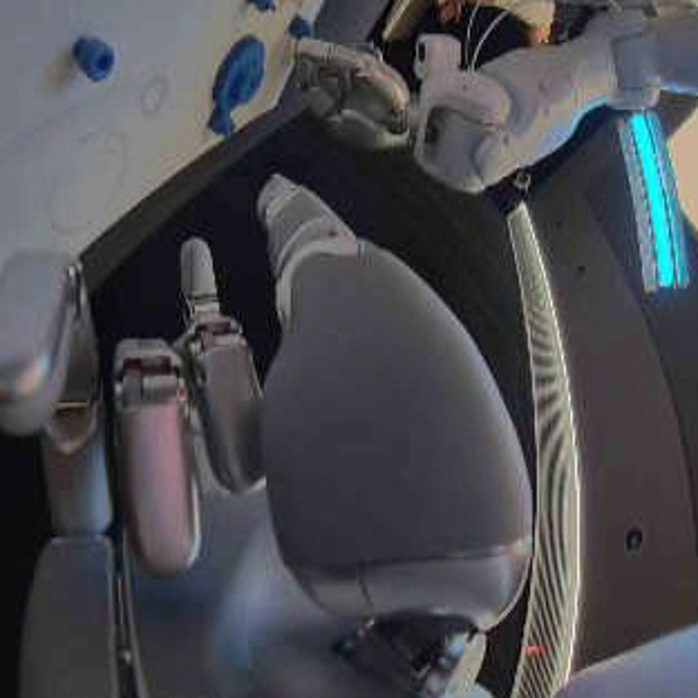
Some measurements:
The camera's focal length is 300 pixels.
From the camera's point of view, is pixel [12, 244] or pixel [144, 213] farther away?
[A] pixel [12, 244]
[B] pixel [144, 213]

B

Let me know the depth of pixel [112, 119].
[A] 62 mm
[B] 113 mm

B

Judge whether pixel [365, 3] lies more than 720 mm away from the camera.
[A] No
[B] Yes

A

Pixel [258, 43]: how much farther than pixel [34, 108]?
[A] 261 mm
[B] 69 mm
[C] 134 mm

C

